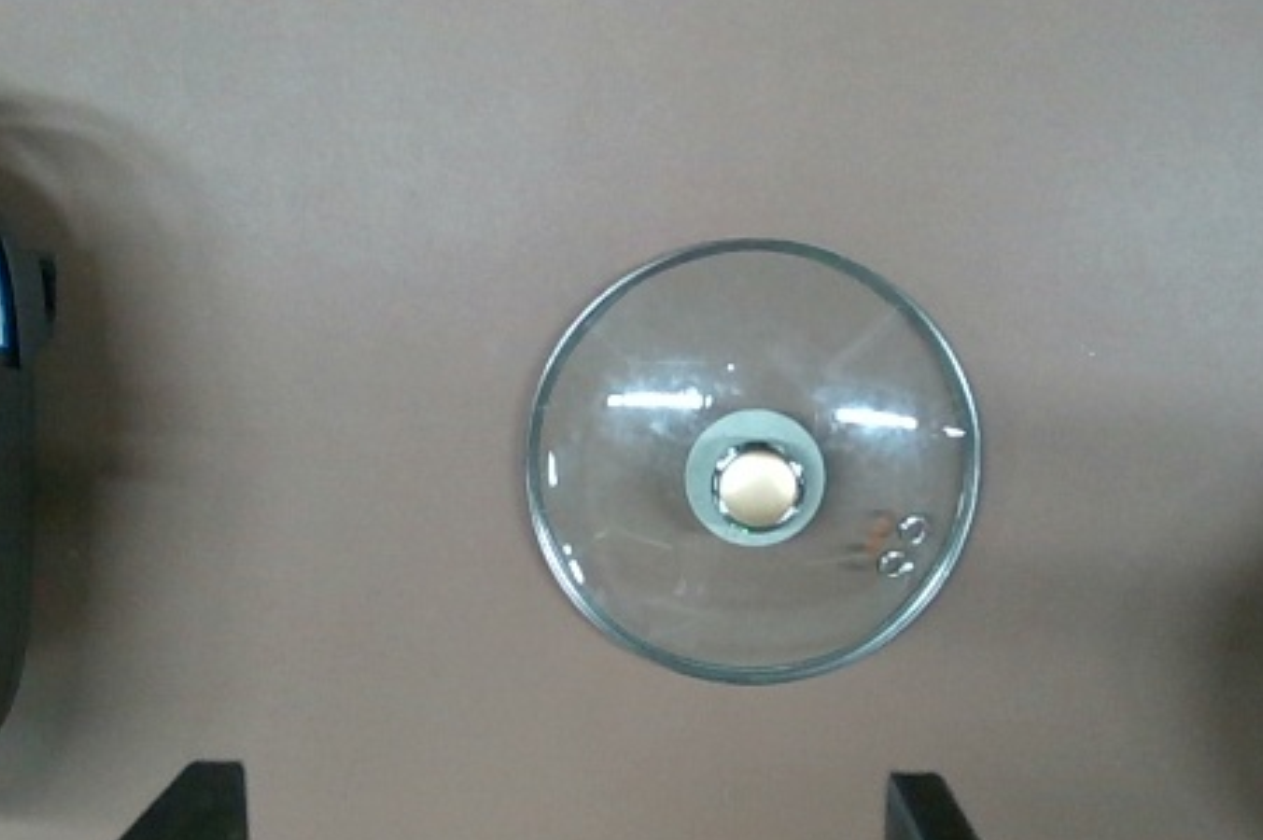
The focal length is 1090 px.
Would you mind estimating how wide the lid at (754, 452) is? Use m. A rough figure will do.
0.24 m
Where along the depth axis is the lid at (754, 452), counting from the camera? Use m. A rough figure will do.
0.52 m
